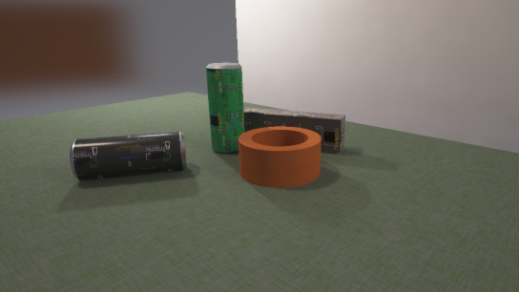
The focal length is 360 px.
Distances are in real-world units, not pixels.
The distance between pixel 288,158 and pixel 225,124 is 6.0 inches.
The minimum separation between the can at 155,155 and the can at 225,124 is 2.1 inches.
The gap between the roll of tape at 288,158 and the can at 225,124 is 1.8 inches.
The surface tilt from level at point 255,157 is 90 degrees.
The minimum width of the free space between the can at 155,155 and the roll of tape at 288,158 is 2.7 inches.
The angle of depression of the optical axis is 18 degrees.
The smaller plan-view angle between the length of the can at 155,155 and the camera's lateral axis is 11 degrees.
